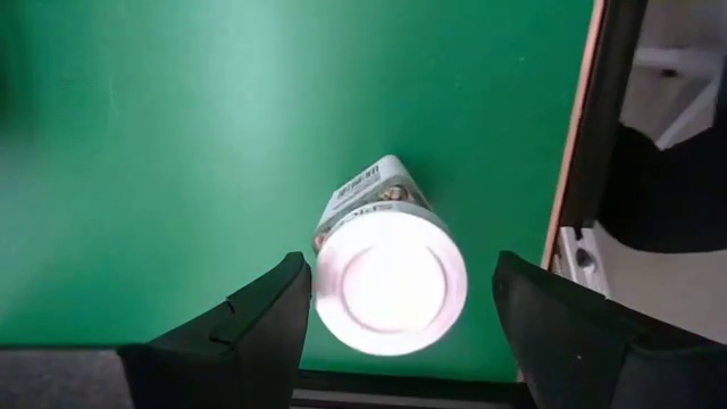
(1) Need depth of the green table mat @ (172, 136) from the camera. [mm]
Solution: 199 millimeters
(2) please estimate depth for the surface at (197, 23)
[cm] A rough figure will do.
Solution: 18 centimeters
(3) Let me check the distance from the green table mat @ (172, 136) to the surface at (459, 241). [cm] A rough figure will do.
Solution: 17 centimeters
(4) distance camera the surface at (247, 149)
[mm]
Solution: 202 millimeters
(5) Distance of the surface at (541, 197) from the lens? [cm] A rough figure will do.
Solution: 21 centimeters
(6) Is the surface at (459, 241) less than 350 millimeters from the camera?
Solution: yes
